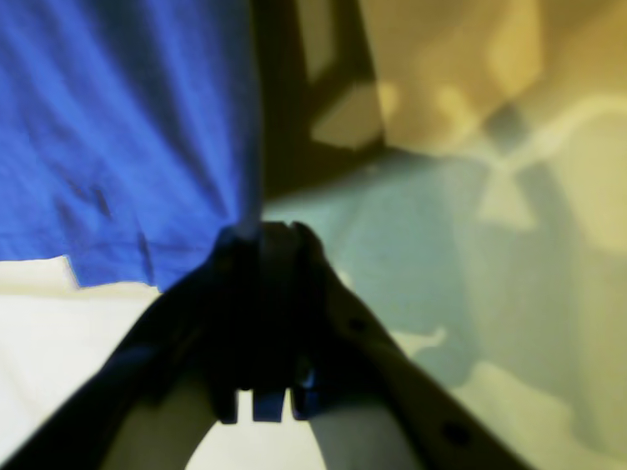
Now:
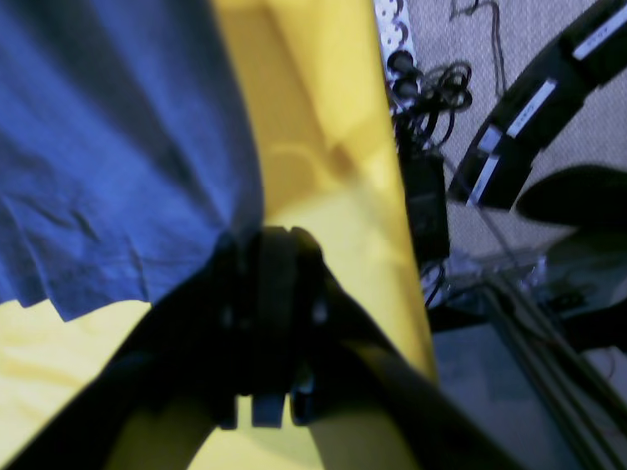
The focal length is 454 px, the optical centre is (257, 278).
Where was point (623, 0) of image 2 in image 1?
out of view
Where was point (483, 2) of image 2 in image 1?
out of view
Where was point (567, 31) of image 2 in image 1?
out of view
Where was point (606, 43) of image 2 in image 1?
out of view
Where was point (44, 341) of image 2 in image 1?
hidden
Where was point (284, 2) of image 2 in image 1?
out of view
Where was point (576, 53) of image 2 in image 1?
out of view
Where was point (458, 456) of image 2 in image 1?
on the gripper
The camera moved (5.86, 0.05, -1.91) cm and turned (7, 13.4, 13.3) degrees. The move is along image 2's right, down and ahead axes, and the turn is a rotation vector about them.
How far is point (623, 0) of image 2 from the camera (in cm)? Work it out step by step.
Match in image 1: out of view, so can't triangulate
Estimated depth ≈ 71.9 cm
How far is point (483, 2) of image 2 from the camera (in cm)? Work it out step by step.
Match in image 1: out of view, so can't triangulate
Estimated depth ≈ 76.1 cm
